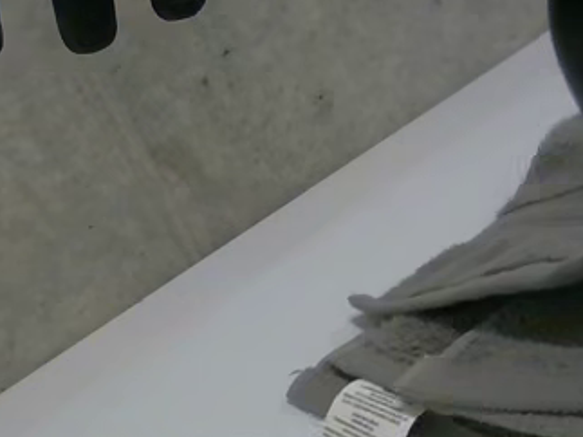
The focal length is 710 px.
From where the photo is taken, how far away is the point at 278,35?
76.6cm

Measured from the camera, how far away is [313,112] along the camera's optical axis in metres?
0.784

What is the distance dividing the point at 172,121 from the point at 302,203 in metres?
0.153

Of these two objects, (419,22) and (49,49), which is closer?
(49,49)

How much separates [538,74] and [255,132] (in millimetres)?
290

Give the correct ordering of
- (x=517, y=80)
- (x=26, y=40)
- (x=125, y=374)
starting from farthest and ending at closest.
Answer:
(x=517, y=80) → (x=26, y=40) → (x=125, y=374)

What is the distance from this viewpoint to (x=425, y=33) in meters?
0.860

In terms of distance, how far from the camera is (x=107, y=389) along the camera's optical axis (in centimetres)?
50.0

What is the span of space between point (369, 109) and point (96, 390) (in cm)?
46.0

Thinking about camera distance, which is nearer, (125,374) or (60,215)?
(125,374)

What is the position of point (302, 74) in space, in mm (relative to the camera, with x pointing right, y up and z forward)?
(9, 152, 779)

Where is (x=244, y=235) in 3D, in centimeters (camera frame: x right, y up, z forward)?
(-4.9, -1.8, 71.7)

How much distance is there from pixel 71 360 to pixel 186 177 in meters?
0.216

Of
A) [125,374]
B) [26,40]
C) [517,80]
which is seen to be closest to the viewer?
[125,374]

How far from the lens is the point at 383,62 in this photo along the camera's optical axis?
0.831 metres

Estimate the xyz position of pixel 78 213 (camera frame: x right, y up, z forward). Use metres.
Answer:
(-0.202, 0.005, 0.655)

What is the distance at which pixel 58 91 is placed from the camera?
64.9 centimetres

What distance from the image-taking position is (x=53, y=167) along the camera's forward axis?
0.645 meters

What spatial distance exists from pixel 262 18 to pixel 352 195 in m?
0.228

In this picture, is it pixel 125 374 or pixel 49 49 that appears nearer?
pixel 125 374

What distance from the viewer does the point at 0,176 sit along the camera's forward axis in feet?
2.036

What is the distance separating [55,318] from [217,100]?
0.896ft

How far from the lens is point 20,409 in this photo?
54.7cm
